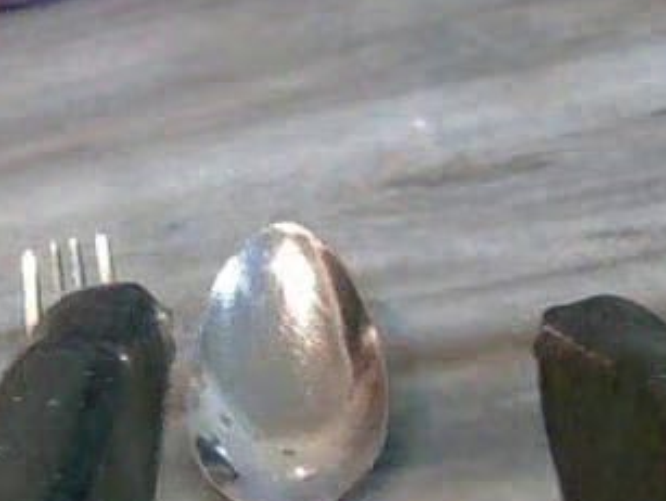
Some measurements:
Measured from the camera, the spot at (x=374, y=424) is 6 inches away.
The actual distance between the spot at (x=419, y=361) and the spot at (x=146, y=298) is close to 3 inches.
The z-distance from the camera to the spot at (x=263, y=361) is 6 inches.
